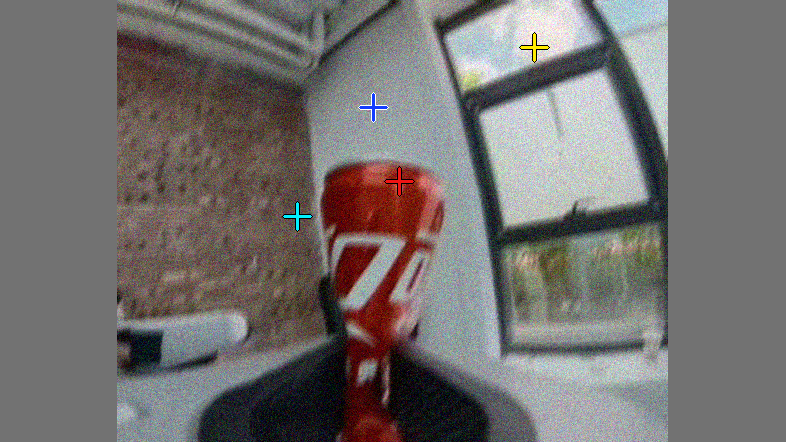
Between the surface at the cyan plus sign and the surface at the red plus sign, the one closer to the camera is the surface at the red plus sign.
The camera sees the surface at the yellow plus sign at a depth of 118.0cm.
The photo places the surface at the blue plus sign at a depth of 148.9cm.
